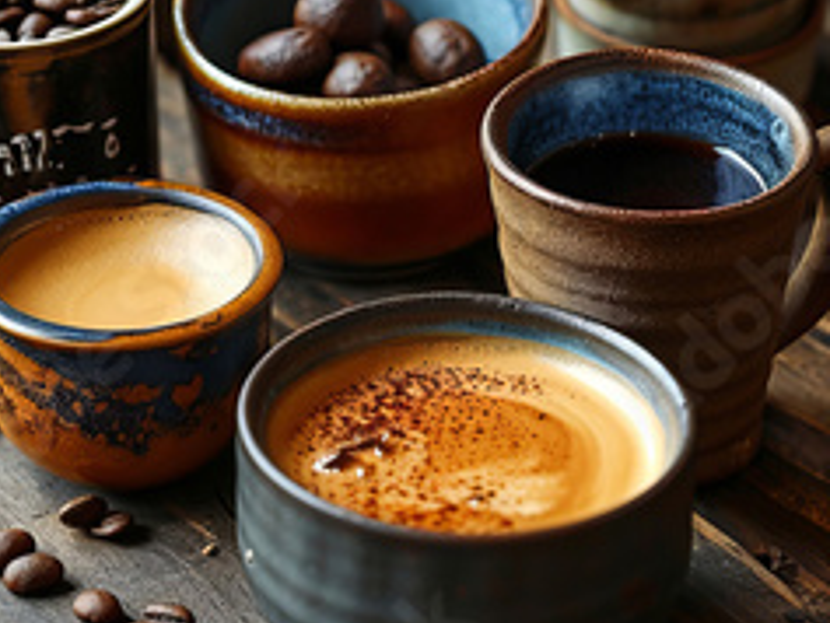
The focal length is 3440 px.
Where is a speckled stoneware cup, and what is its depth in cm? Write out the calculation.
Position in the image: (464, 579)
Endpoints: (239, 502), (684, 572)
Size in the image = √((684 − 239)² + (572 − 502)²) = 450 px
Real size ≈ 9.9 cm
Depth = focal length × real size / size in the image = 3440 × 9.9 / 450 = 75.7 cm
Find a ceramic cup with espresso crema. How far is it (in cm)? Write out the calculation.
Position in the image: (467, 435)
Endpoints: (271, 428), (663, 442)
Size in the image = √((663 − 271)² + (442 − 428)²) = 392 px
Real size ≈ 9.0 cm
Depth = focal length × real size / size in the image = 3440 × 9.0 / 392 = 79.0 cm
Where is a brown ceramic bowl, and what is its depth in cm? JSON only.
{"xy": [355, 141], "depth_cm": 86.7}
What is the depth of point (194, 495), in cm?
83.7
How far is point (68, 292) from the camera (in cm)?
83.3
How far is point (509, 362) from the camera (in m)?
0.806
